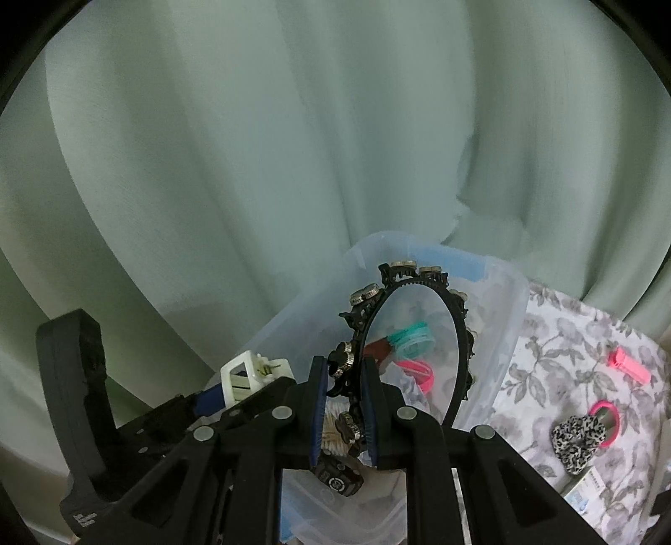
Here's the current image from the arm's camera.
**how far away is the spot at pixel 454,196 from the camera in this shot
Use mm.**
about 410 mm

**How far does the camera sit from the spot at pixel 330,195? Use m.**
about 0.318 m

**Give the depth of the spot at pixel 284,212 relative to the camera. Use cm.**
about 29.6 cm

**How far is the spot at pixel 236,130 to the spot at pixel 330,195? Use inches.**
about 5.9 in

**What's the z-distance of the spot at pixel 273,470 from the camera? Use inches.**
about 2.2 in

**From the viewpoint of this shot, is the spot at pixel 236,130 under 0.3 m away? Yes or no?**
yes

